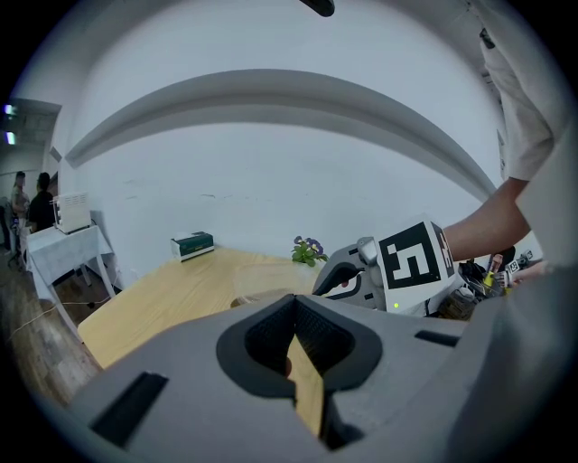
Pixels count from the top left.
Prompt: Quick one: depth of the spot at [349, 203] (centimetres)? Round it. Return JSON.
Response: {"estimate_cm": 58}

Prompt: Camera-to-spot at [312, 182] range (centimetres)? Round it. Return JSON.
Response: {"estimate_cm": 56}

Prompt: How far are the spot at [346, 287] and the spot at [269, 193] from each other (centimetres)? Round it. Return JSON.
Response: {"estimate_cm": 47}

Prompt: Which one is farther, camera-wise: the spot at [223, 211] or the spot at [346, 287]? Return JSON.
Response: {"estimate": "spot at [223, 211]"}

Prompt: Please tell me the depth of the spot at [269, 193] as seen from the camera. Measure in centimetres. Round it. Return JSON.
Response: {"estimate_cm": 57}

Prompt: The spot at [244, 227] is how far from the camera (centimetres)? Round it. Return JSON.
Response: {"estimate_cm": 60}

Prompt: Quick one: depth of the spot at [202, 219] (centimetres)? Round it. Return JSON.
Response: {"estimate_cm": 59}

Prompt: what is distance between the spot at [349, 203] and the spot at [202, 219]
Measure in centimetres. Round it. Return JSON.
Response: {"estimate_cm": 69}

